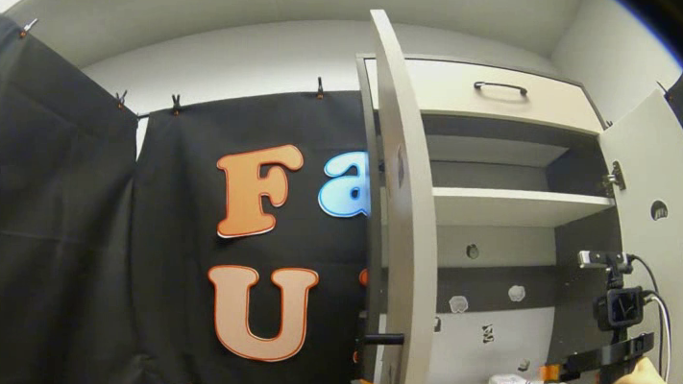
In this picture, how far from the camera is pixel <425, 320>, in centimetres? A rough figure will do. The depth is 20 centimetres.
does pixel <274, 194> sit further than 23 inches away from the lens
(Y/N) Y.
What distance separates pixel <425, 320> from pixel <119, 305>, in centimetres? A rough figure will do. Around 95 centimetres, point to point.
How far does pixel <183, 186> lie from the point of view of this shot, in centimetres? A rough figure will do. I'd say 96 centimetres.
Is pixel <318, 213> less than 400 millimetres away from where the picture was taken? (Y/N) N.
